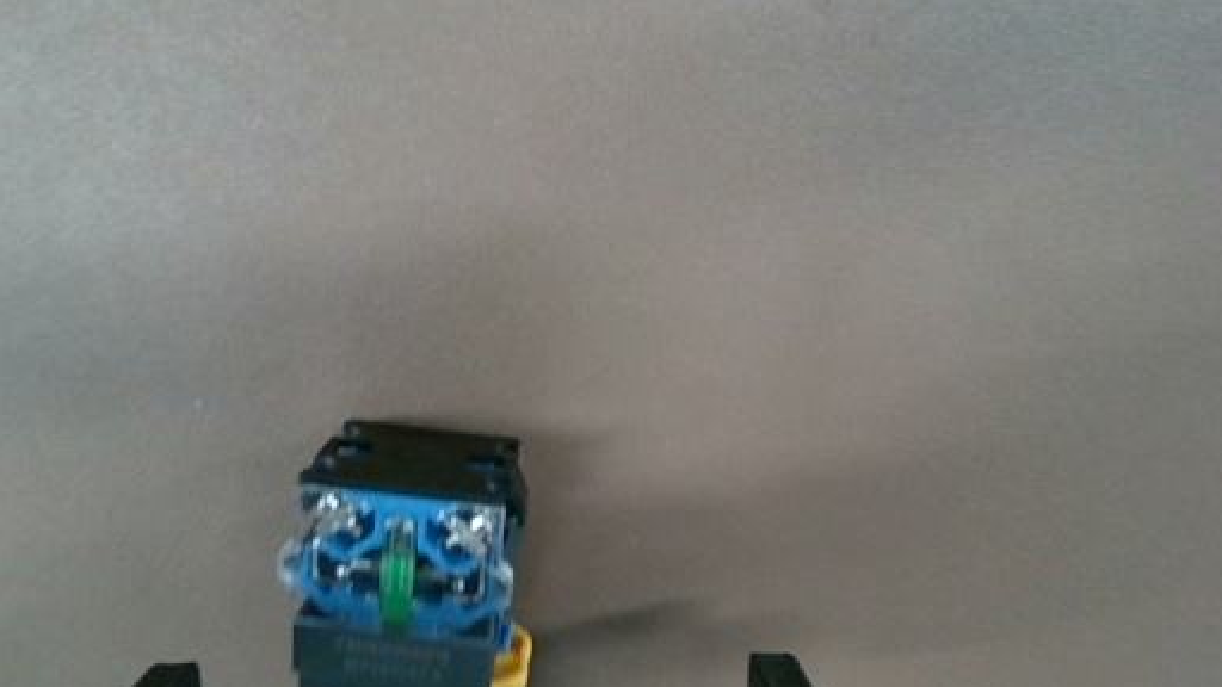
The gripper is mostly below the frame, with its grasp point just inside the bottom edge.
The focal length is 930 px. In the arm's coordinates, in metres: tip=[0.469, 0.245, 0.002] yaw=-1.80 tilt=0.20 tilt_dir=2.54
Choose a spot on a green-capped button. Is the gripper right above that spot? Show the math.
Green-capped button: at (402, 635)
Spot straight below the gripper: (481, 679)
Gap right in the image ≈ -0.009 m
Gap up in the image ≈ 0.024 m
Image right, in the arm's axes = (cos(yaw), sin(yaw)) = (cos(-1.80), sin(-1.80)) = (-0.227, -0.974)
Image up, in the arm's axes = (-sin(yaw), cos(yaw)) = (0.974, -0.227)
Move = gap right × image right + gap up × image up = -0.009 × (-0.227, -0.974) + 0.024 × (0.974, -0.227) = (0.025, 0.003) m
New position = tip + move = (0.469, 0.245) + (0.025, 0.003) = (0.494, 0.248) m
Length of the move = √(0.025² + 0.003²) = 0.025 m
Lined up (within 0.02 m)? 0.025 ≥ 0.02, so no
